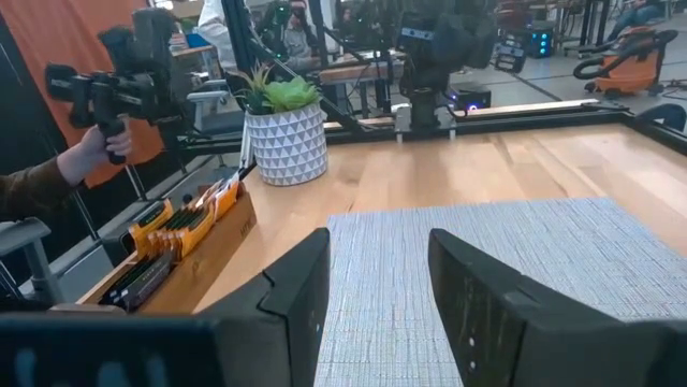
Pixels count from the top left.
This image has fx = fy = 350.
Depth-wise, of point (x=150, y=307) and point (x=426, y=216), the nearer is point (x=150, y=307).
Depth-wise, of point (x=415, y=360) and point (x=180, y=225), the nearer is point (x=415, y=360).
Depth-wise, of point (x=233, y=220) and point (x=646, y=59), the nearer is point (x=233, y=220).
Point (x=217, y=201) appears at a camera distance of 40.6 cm.
